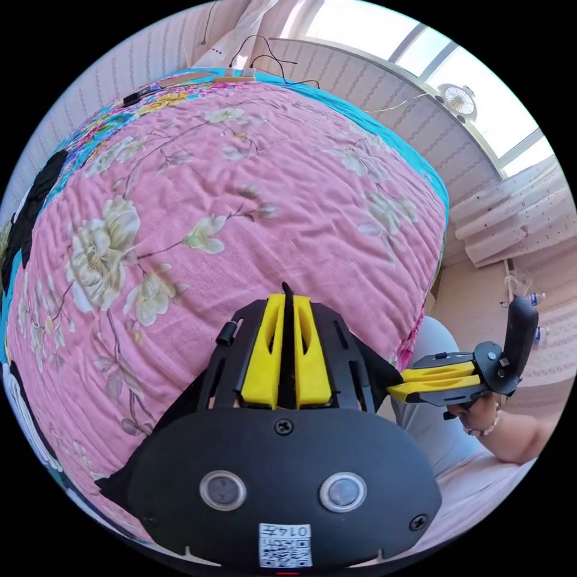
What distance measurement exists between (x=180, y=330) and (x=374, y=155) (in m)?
0.536

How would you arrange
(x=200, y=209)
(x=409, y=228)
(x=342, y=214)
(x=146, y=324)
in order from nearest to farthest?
(x=146, y=324) → (x=200, y=209) → (x=342, y=214) → (x=409, y=228)

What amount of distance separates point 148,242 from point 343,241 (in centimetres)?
25.0

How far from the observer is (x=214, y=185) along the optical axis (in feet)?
0.607

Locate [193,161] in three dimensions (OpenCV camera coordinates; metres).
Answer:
(-0.158, -0.215, 0.193)

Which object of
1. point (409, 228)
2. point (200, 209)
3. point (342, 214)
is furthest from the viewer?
point (409, 228)

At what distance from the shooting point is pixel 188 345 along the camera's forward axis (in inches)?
5.96

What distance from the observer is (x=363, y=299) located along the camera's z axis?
20.9 cm

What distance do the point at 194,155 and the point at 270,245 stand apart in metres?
0.223

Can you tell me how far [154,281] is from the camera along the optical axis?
0.496 ft

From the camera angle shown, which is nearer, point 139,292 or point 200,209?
point 139,292

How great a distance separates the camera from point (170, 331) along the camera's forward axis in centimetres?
14.9

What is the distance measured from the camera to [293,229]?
20.0 centimetres

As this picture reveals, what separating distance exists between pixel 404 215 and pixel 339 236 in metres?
0.189

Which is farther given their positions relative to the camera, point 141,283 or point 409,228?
point 409,228

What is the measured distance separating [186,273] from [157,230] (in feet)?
0.246

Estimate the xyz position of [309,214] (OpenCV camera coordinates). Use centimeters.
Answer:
(2.4, -10.7, 21.0)

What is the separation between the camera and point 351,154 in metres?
0.281

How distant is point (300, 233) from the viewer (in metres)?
0.201

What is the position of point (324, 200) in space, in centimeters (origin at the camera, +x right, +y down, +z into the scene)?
(4.9, -13.8, 22.1)

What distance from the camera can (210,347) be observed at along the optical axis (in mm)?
156

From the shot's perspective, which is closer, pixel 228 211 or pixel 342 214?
pixel 228 211

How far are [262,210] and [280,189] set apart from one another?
4.7 cm
